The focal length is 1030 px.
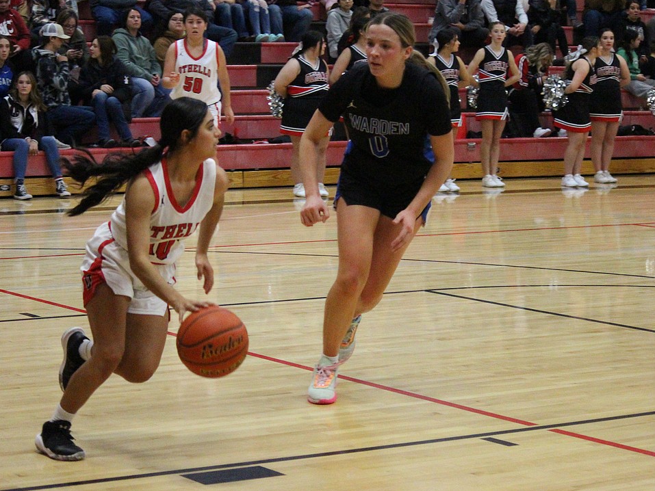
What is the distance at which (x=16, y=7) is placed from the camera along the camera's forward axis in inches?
504

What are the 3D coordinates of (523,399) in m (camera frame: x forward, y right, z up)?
(3.91, 0.74, -0.58)

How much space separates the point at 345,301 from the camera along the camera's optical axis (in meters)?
3.91

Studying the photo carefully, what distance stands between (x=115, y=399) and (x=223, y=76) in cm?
646

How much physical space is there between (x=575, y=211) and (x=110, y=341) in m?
8.06

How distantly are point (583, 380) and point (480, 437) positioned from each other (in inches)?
36.5

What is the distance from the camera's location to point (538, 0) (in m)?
16.1

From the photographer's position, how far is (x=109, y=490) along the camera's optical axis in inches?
113

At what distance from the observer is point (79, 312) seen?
5482 mm

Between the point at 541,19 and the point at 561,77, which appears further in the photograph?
the point at 541,19

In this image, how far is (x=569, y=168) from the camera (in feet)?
43.6

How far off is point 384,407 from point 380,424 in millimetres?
218

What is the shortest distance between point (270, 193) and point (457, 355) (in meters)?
8.09

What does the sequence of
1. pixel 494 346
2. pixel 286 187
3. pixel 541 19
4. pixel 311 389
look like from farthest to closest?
pixel 541 19 → pixel 286 187 → pixel 494 346 → pixel 311 389

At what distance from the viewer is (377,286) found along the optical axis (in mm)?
4155

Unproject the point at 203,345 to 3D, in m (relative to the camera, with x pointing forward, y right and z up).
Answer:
(3.15, -0.38, -0.31)

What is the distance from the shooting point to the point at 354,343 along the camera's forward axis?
4.23 m

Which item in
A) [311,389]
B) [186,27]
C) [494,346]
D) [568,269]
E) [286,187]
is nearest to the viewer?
[311,389]

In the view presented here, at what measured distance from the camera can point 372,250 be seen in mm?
4049

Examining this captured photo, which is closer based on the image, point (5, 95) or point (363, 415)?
point (363, 415)

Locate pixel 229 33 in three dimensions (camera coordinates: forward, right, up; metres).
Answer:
(13.74, -1.31, 2.83)

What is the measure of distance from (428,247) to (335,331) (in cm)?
420

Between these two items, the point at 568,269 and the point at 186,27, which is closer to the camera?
the point at 568,269
